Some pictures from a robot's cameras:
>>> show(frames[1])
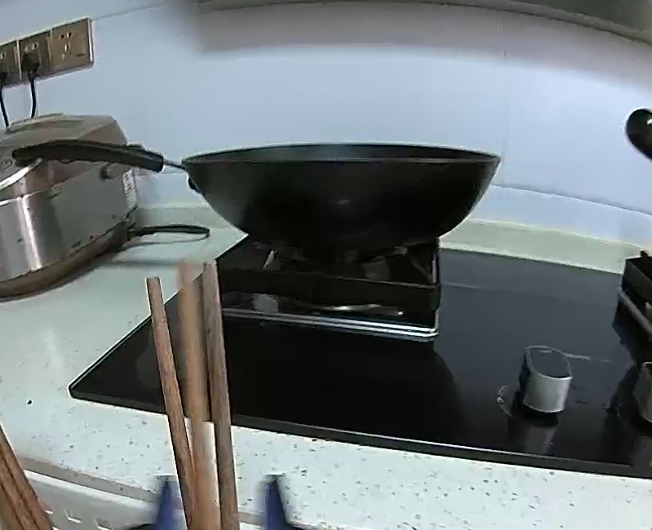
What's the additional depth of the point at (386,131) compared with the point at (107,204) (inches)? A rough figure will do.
My estimate is 4 inches.

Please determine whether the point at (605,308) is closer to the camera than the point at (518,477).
No

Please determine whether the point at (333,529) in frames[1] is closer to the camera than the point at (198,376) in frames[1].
No

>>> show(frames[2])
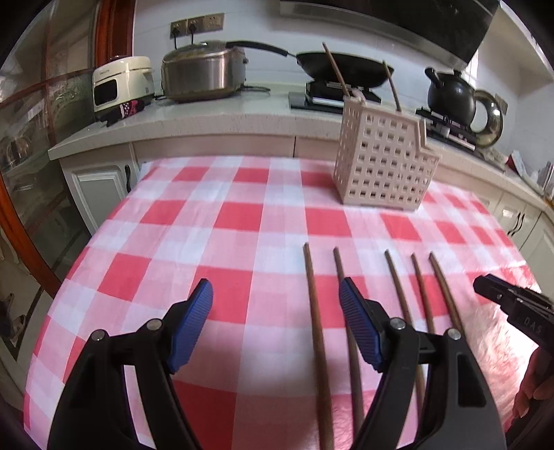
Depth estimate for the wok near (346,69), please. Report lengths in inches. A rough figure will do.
It's 17 inches away.

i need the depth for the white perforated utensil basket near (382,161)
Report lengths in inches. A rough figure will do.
Estimated at 10 inches.

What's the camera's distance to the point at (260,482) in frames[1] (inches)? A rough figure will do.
Estimated at 10 inches.

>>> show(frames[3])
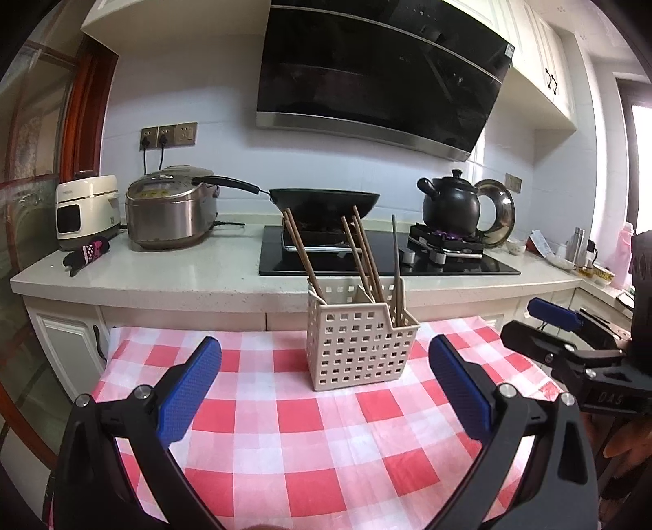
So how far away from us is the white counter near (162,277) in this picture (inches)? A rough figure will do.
I'd estimate 17 inches.

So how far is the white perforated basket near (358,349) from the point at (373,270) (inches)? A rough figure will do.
About 5 inches.

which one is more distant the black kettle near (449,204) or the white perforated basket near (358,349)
That would be the black kettle.

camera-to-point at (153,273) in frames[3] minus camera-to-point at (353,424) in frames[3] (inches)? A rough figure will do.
Roughly 6 inches.

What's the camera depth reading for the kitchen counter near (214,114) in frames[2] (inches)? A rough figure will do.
I'd estimate 14 inches.

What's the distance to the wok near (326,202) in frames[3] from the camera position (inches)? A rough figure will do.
It's 23 inches away.

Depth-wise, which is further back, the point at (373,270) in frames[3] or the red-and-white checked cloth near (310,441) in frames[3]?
The point at (373,270) in frames[3] lies farther out.

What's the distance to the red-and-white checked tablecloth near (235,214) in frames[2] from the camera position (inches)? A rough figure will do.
Its depth is about 11 inches.

